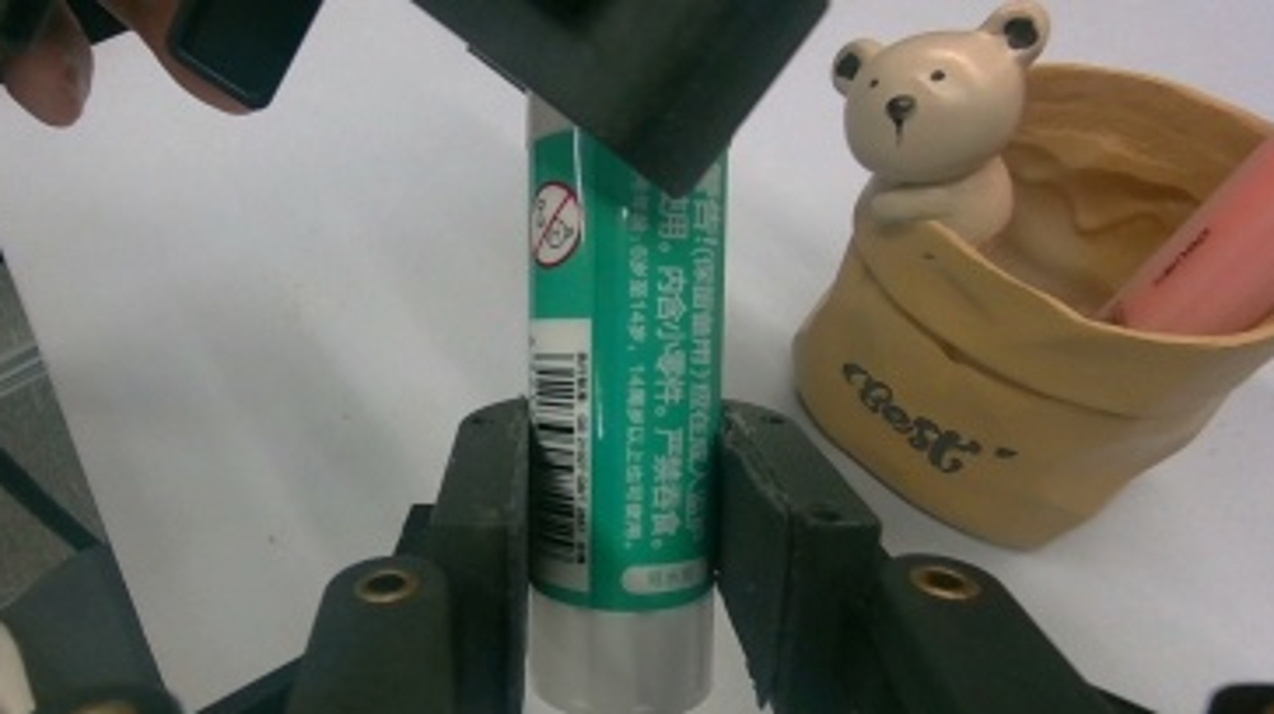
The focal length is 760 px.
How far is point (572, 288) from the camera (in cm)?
7.9
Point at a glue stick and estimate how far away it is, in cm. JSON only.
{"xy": [624, 239], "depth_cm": 7.7}
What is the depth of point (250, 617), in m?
0.193
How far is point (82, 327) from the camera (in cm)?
26.5
